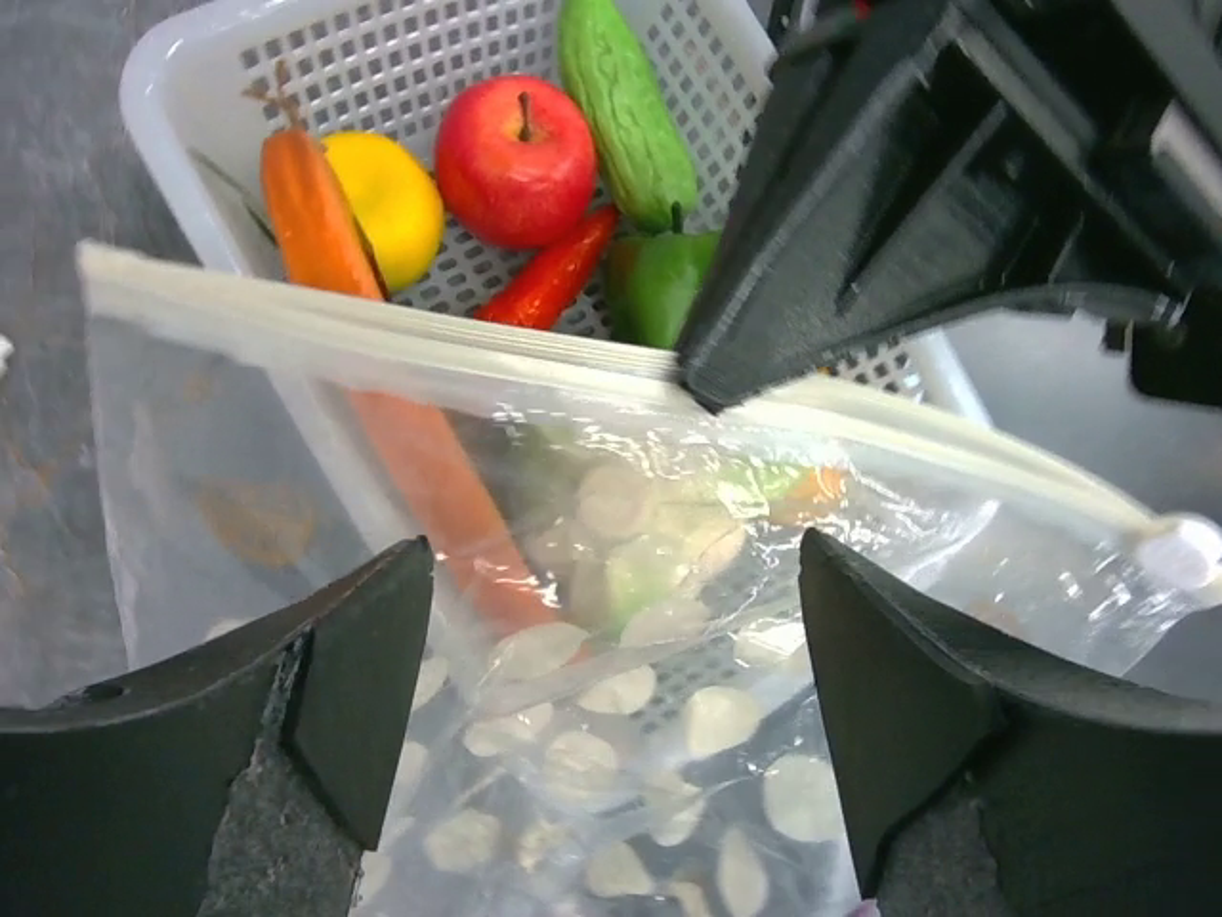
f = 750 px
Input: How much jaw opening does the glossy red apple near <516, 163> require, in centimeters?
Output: 7.4 cm or so.
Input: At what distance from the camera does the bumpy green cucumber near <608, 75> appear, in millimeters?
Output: Close to 360 mm.
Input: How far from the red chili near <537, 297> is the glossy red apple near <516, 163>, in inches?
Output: 2.5 in
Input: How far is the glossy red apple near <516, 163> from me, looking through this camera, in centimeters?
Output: Somewhere near 34.1 cm.
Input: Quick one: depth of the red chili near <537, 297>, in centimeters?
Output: Depth: 37.6 cm.
